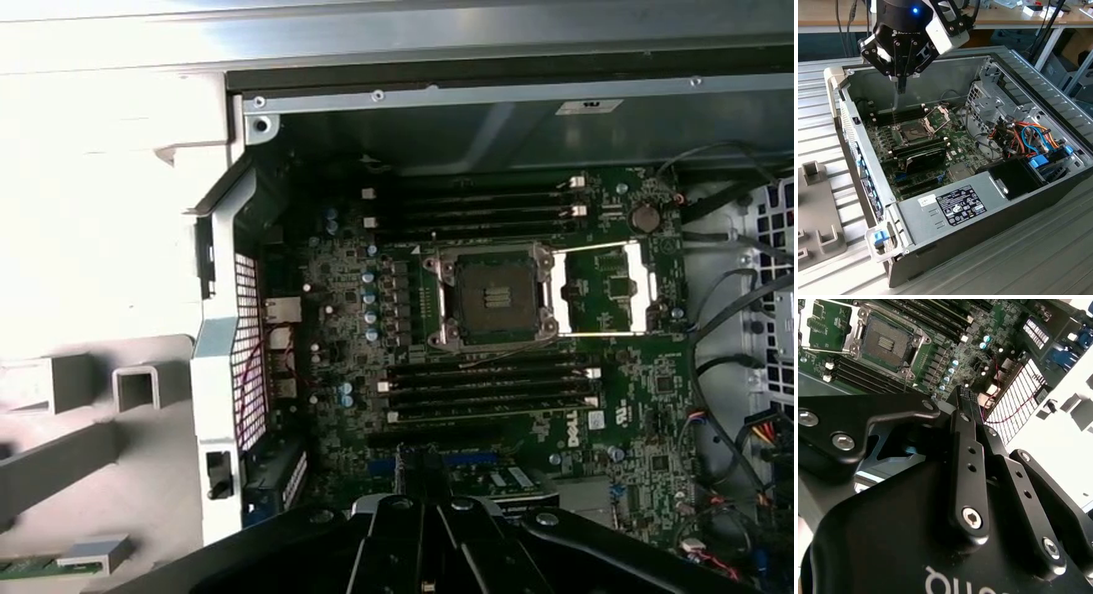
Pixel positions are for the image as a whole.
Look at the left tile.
Quick one: depth of the socket @ (493, 299)?

356mm.

What is the depth value of the board @ (358, 322)?

354mm.

Compare the depth of pixel (637, 53) and pixel (662, 201); which is closer to the camera?

Pixel (637, 53).

Judging from the image, how far is the socket @ (493, 299) from pixel (662, 201)?

146mm.

Which lies at the greater depth: pixel (528, 24) or pixel (335, 335)?

Pixel (335, 335).

